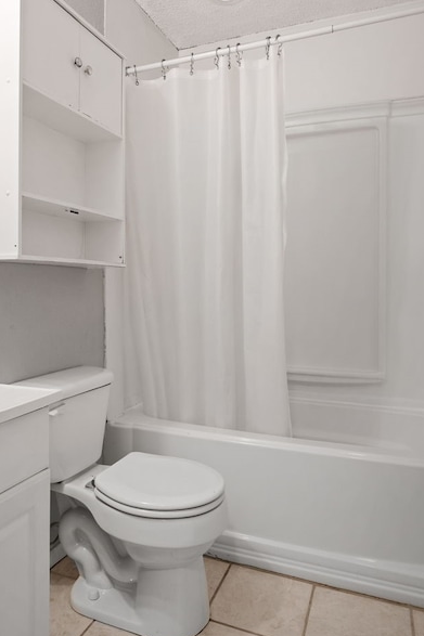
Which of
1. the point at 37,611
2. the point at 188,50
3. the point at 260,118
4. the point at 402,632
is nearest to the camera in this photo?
the point at 37,611

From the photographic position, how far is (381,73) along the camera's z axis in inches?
94.5

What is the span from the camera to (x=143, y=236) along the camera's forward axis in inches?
81.2

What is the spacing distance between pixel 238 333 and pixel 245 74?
1054mm

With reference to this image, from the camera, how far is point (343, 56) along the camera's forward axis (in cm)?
244

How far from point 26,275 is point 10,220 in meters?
0.31

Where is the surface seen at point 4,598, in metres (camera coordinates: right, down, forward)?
(-0.41, 0.55, 0.98)

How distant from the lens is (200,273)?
2021 mm

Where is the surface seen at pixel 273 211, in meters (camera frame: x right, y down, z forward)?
(0.24, -0.42, 1.88)

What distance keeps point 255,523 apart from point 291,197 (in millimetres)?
1624

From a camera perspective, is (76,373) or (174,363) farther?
(174,363)

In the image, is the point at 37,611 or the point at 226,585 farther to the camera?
the point at 226,585

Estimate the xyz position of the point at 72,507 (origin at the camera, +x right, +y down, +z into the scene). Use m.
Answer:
(-0.49, 0.65, 1.69)

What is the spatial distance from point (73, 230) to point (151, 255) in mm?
360

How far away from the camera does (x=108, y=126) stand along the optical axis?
5.80 ft

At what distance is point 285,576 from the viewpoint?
1837 mm

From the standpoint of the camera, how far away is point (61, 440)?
60.3 inches

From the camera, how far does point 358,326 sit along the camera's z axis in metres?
2.55

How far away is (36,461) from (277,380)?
1.10 metres

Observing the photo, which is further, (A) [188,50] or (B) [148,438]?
(A) [188,50]

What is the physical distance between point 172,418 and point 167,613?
2.49 feet

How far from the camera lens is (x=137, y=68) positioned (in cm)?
195

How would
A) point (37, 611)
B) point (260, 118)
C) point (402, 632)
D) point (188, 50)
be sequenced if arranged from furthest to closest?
point (188, 50)
point (260, 118)
point (402, 632)
point (37, 611)
